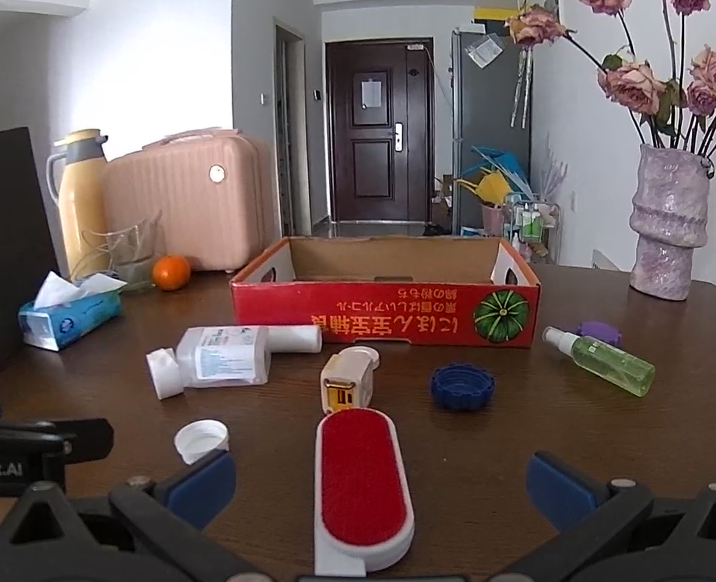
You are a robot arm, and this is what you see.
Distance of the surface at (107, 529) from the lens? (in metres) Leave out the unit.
0.070
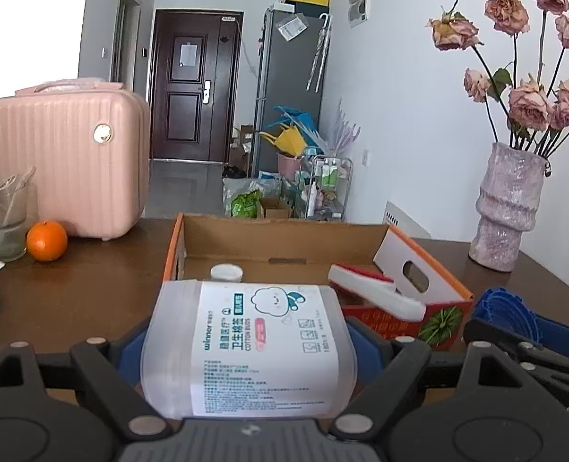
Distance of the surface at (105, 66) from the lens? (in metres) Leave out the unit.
2.750
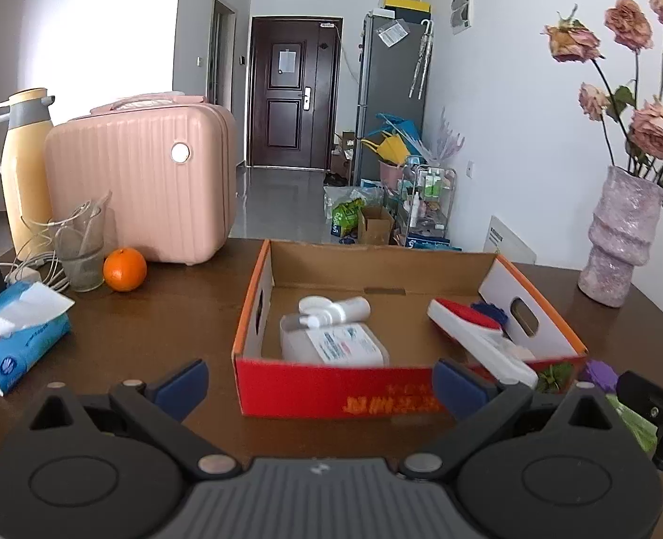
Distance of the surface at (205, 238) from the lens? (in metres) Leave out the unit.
0.479
